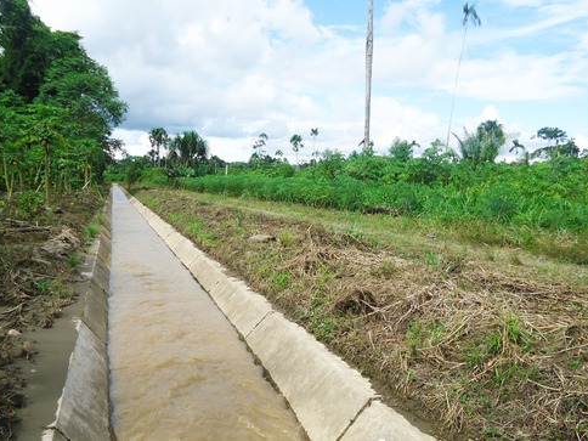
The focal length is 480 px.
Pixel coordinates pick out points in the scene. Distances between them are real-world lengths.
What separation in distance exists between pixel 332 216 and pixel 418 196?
2312 millimetres

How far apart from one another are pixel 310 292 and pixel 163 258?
6747 millimetres

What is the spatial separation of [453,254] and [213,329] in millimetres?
3461

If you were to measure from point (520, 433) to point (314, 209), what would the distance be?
12.9 m

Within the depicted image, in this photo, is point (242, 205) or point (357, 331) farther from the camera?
point (242, 205)

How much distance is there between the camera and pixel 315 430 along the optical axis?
3685 mm

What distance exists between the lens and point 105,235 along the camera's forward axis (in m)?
13.0

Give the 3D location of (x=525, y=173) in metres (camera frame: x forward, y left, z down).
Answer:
(15.41, -7.20, -1.48)

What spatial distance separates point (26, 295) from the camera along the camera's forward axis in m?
5.30

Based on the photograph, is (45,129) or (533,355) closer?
(533,355)

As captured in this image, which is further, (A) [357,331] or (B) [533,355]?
(A) [357,331]

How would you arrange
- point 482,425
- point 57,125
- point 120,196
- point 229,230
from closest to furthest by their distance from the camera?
point 482,425
point 229,230
point 57,125
point 120,196

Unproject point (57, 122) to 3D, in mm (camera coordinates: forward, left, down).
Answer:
(11471, 5775, -2405)

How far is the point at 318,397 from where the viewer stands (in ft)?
12.7

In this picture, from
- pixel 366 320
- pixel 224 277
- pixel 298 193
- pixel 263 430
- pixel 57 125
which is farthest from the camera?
pixel 298 193

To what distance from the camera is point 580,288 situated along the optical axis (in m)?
4.69

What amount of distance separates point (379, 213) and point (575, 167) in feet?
28.0

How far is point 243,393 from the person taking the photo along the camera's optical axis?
435 centimetres

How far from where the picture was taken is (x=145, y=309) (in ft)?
22.5

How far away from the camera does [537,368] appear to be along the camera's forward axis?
10.4 feet

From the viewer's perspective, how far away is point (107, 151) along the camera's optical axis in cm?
3768

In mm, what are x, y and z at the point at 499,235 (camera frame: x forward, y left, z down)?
(8558, -3567, 253)

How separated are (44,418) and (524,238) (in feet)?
24.5
